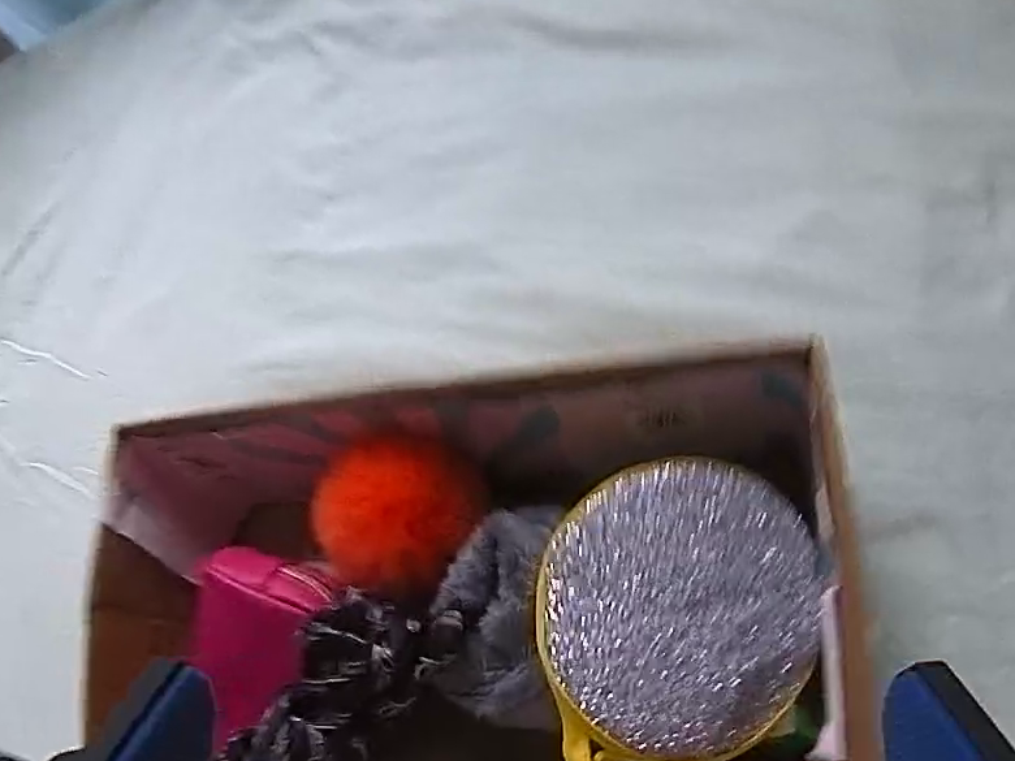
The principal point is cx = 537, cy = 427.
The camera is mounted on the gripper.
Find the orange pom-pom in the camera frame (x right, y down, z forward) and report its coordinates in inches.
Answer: (-2.1, 0.9, 12.0)
